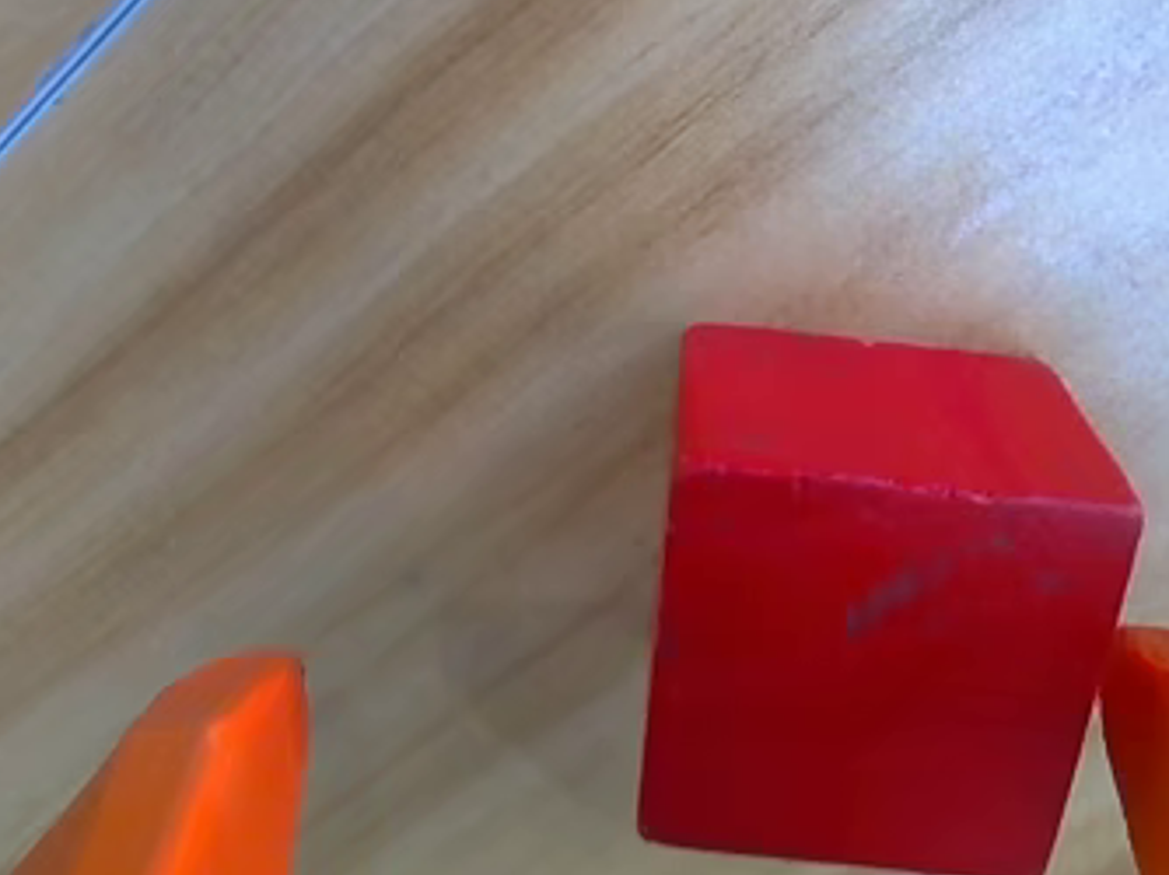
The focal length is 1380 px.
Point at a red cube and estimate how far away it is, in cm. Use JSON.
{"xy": [897, 551], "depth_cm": 11.6}
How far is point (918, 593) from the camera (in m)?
0.118
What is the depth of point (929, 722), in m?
0.124
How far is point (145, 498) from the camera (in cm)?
16.3
